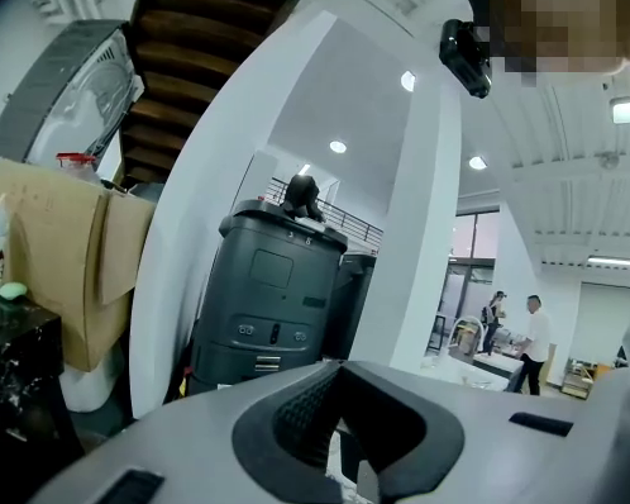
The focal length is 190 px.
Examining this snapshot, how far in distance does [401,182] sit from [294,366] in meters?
1.009

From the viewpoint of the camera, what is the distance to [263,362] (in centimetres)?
70.8

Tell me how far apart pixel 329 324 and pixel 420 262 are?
0.781 m

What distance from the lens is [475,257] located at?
4.801m

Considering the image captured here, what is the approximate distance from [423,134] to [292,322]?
1103 mm

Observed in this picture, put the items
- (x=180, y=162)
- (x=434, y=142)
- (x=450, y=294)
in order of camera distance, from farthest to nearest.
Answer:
(x=450, y=294) > (x=434, y=142) > (x=180, y=162)

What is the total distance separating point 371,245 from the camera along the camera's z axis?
7.782 m

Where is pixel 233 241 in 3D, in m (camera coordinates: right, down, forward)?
(-0.320, -0.045, 0.737)

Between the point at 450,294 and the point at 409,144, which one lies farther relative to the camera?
the point at 450,294

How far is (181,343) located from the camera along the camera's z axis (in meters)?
0.955

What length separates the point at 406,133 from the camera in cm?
94.5

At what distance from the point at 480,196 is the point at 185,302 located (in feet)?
25.111

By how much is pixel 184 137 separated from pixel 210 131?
5.310 ft

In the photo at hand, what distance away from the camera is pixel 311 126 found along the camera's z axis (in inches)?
205.43

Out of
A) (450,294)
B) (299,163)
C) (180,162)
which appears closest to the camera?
(180,162)

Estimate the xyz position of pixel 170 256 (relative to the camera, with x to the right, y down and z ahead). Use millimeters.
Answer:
(-457, 5, 540)

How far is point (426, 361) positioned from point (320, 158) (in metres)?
6.751

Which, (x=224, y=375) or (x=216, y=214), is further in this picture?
(x=216, y=214)

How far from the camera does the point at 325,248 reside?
2.839 ft

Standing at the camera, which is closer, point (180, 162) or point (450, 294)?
point (180, 162)

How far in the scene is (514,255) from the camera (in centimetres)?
354.2

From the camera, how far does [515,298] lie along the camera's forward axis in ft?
10.559

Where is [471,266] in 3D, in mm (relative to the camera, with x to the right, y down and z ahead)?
(4930, 367, 4899)
